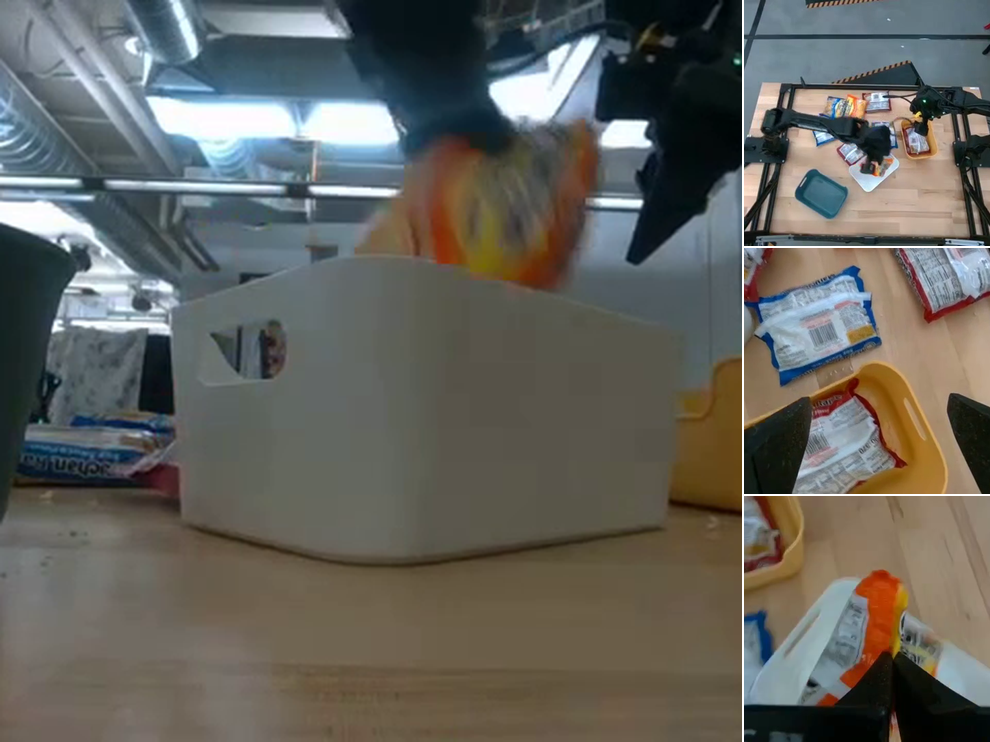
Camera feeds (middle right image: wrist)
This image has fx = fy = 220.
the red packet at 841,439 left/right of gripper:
Left
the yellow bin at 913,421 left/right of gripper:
Right
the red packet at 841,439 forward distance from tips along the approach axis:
9.4 cm
